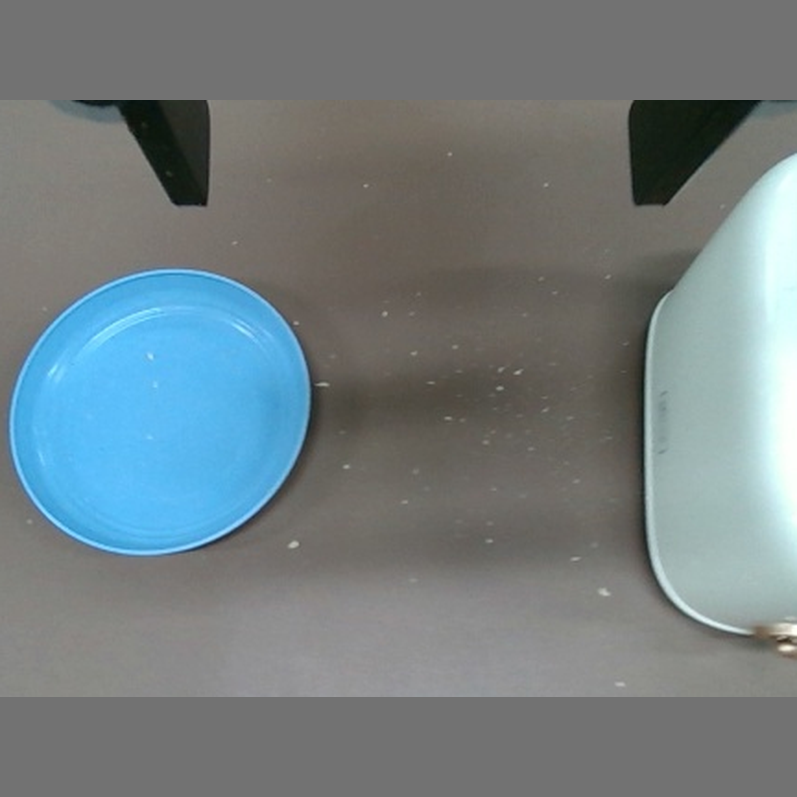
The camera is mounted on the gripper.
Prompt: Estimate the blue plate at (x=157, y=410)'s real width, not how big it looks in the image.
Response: 19.9 cm

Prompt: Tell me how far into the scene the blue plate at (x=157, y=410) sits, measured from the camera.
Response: 48.4 cm

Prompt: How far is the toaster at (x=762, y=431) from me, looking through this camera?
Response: 30.9 cm

